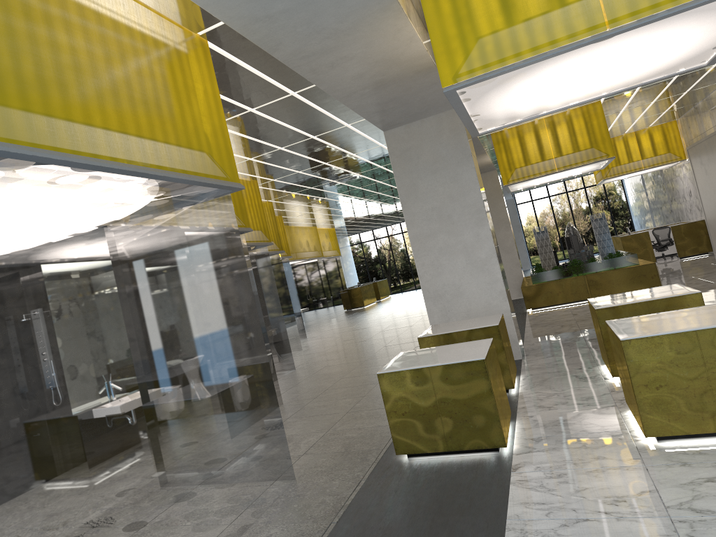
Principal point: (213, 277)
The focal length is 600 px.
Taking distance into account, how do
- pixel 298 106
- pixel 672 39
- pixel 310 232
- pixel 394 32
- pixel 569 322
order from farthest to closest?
pixel 310 232 > pixel 569 322 > pixel 298 106 > pixel 394 32 > pixel 672 39

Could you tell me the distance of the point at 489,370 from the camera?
7.04m

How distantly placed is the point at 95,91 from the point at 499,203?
2302cm

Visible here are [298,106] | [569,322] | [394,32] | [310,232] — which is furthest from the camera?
[310,232]

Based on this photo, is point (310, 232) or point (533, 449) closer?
point (533, 449)

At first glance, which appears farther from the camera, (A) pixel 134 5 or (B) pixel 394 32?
(B) pixel 394 32

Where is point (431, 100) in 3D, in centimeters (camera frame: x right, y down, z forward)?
(419, -340, 1143)

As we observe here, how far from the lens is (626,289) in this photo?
18090mm

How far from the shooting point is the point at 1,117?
444 centimetres

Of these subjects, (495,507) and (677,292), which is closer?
(495,507)

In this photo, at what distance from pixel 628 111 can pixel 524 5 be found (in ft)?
62.0

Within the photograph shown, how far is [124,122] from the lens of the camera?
5868 mm

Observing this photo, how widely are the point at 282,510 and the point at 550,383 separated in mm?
5670

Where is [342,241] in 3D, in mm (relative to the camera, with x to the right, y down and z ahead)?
(11132, -3098, 51341)

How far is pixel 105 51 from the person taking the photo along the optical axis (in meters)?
5.84

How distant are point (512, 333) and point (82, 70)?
10444 mm

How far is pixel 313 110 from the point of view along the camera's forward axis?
12.3 meters

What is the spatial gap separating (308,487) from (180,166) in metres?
4.16

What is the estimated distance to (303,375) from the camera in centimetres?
1662

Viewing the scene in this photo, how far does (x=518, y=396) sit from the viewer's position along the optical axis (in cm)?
942

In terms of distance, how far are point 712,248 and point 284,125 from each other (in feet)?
75.6

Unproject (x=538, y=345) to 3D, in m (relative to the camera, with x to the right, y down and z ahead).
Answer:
(7.22, 1.51, 13.26)

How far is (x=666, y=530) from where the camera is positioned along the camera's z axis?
4.57m
